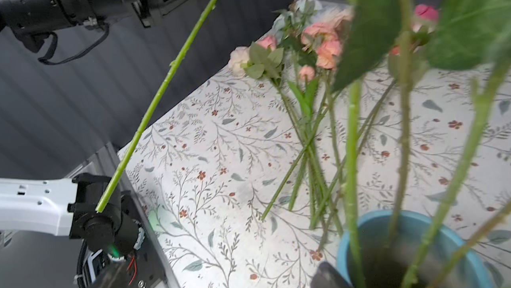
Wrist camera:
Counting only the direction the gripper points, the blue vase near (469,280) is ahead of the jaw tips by 0.029 metres.
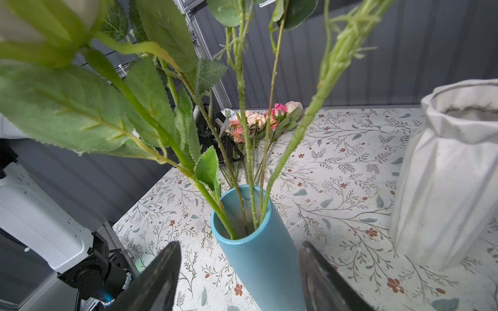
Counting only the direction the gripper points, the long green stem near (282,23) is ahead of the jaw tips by 0.121 metres.
